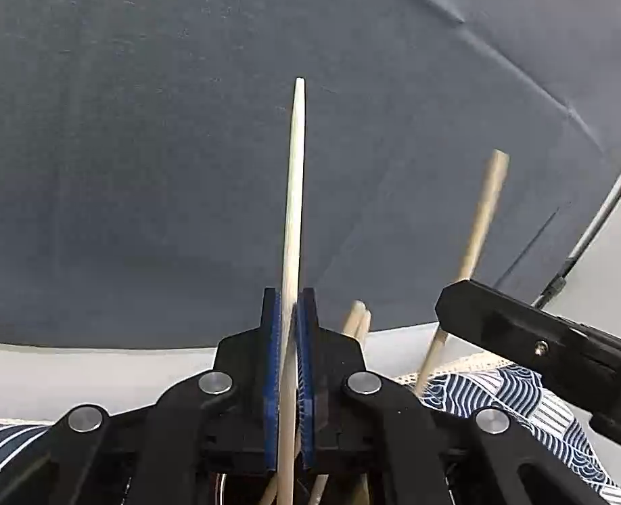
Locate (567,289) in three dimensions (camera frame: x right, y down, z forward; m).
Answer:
(0.526, 0.091, 0.736)

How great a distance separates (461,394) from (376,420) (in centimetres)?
43.2

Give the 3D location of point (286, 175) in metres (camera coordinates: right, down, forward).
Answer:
(-0.014, -0.046, 0.247)

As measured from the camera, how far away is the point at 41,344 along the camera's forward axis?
255 millimetres

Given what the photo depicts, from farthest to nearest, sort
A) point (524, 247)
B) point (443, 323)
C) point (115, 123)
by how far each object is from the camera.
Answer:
point (524, 247), point (115, 123), point (443, 323)

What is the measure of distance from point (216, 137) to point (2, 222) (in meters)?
0.128

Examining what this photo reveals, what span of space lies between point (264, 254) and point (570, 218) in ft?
1.670

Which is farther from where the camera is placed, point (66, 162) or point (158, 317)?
point (158, 317)

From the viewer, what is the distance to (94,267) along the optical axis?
0.229 meters

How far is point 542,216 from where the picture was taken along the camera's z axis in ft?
1.590

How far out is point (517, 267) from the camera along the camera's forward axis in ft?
1.814

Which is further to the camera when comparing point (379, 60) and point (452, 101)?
point (452, 101)

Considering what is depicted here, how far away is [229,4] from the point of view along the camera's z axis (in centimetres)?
16.0

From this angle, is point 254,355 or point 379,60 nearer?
point 254,355

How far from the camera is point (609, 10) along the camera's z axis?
0.933ft

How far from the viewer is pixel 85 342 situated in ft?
0.895

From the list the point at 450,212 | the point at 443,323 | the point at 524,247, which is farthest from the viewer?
the point at 524,247

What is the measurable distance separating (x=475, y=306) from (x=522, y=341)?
20 mm

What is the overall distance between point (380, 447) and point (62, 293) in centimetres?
23.6

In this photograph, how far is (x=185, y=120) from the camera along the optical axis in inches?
7.52

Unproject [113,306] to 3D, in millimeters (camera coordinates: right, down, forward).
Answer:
(-132, 39, 259)

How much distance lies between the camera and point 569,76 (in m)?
0.317

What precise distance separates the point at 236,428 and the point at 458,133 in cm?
27.8
